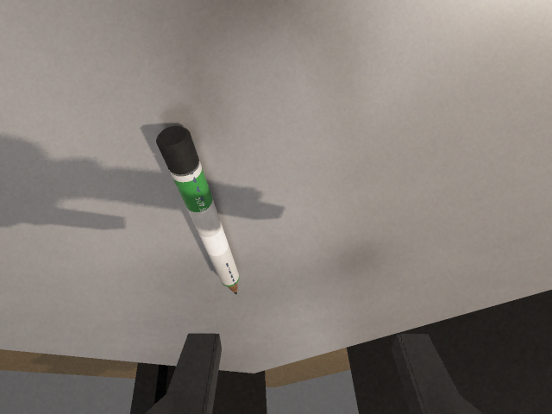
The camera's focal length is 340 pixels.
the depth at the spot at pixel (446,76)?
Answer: It's about 3.9 in away.
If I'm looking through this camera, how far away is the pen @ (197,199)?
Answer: Roughly 4.8 in.
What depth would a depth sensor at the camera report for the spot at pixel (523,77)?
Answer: Somewhere near 4.0 in.
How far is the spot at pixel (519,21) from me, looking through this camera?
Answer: It's about 3.5 in away.
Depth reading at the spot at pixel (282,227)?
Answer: About 6.3 in from the camera.
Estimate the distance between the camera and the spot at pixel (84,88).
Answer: Roughly 3.7 in.
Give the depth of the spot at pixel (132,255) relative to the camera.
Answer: Looks like 6.8 in.
